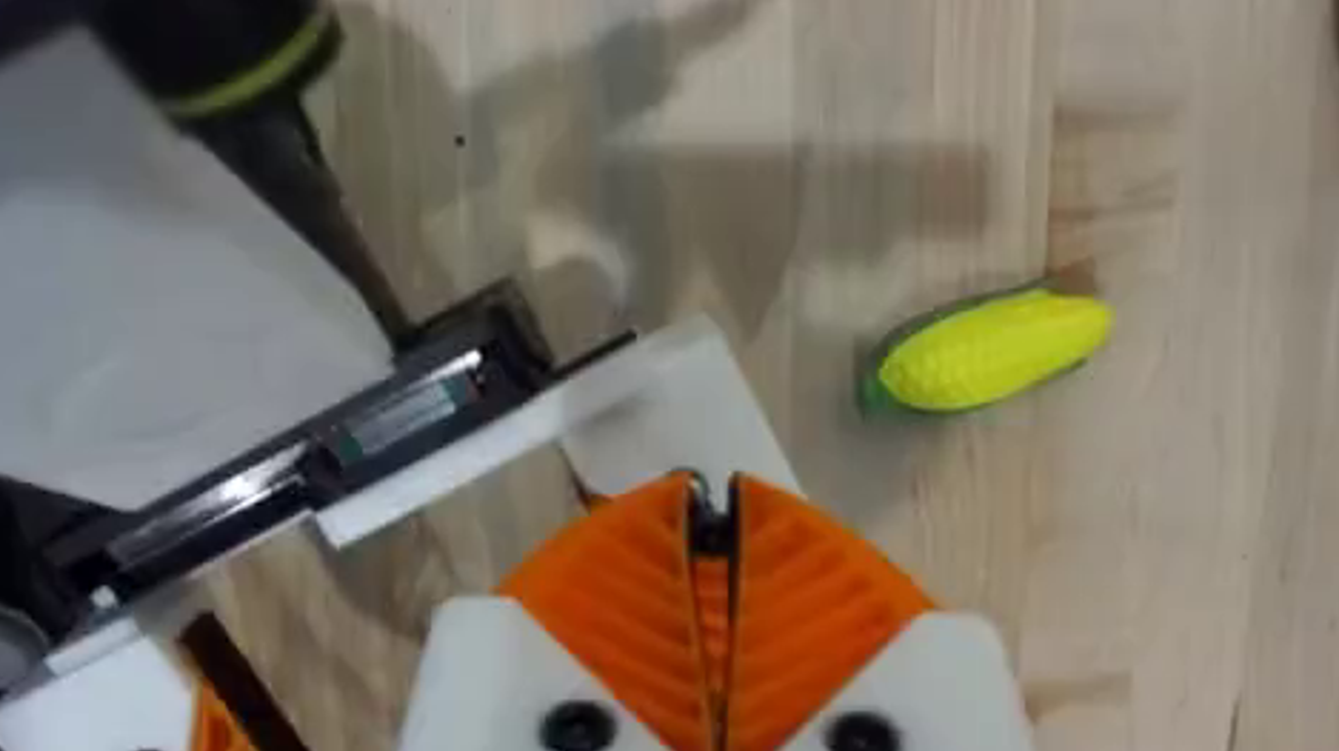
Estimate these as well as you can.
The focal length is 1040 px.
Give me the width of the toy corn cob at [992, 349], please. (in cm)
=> Looks like 3.8 centimeters.
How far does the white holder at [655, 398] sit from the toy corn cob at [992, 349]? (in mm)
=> My estimate is 187 millimeters.
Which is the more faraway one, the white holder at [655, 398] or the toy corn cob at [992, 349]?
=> I think the toy corn cob.
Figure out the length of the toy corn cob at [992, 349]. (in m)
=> About 0.091 meters, I think.
